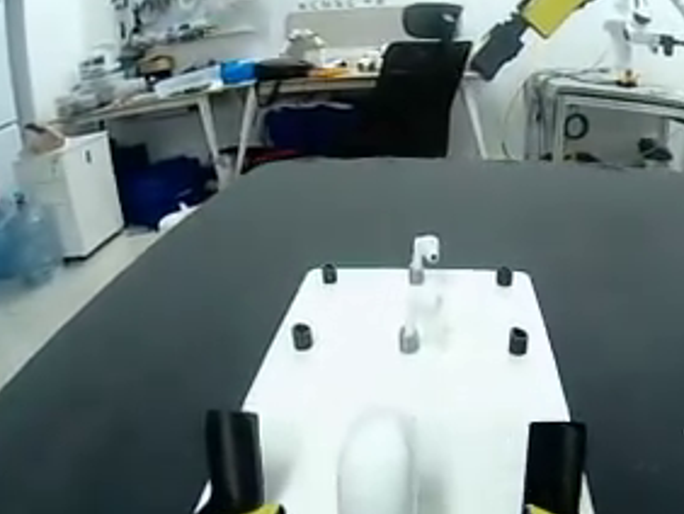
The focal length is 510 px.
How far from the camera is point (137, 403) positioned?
26.6 centimetres

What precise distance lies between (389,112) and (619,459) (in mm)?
2036

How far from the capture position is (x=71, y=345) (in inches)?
13.00

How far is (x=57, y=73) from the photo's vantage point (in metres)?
3.08

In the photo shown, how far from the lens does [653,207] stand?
500mm

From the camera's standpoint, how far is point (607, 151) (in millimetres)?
2817

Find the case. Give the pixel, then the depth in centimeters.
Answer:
(377, 490), 13.0 centimeters

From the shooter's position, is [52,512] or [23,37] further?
[23,37]

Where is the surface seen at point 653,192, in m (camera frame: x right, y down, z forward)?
(0.382, -0.091, 0.551)

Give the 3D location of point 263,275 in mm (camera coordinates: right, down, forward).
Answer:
(-62, 13, 398)

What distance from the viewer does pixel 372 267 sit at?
0.39m

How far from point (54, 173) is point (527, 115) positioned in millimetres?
2549

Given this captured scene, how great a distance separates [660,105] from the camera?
1914mm

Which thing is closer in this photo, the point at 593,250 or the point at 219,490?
the point at 219,490

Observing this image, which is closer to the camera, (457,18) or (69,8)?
(457,18)

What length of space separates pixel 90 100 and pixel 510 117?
2.61 meters

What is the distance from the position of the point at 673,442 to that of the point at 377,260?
26.1 centimetres

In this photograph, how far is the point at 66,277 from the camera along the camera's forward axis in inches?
95.24
